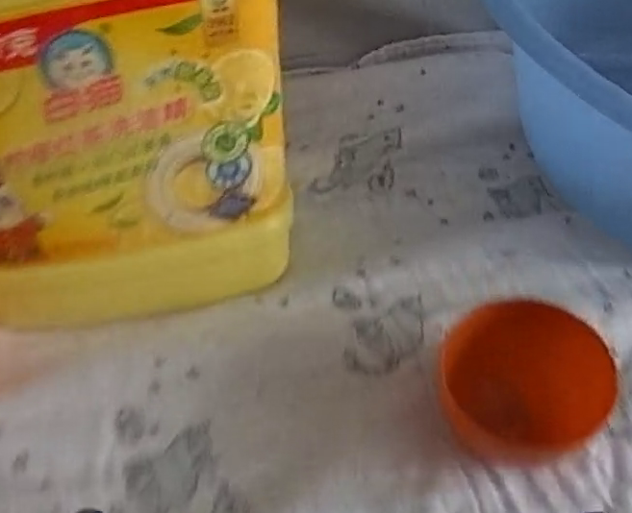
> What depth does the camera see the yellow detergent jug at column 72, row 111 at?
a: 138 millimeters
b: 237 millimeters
b
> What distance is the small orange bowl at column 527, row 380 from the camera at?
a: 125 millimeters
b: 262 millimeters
b
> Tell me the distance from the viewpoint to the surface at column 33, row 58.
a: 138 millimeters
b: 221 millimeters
b
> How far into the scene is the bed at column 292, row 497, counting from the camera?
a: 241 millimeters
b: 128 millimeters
a
